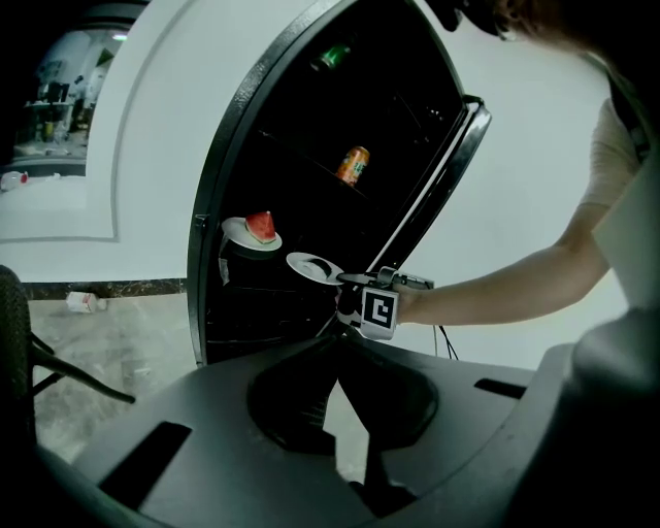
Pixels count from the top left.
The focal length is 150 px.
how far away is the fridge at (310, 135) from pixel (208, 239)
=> About 35.6 centimeters
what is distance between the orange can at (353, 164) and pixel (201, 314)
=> About 47.3 centimeters
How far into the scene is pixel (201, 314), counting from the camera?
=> About 23.6 centimeters
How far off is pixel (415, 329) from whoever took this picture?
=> About 64.4 centimeters
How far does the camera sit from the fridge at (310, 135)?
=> About 33.4 centimeters
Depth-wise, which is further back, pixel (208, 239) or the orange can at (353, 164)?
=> The orange can at (353, 164)
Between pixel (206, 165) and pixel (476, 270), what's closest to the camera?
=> Pixel (206, 165)
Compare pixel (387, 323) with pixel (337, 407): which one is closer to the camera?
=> Pixel (387, 323)
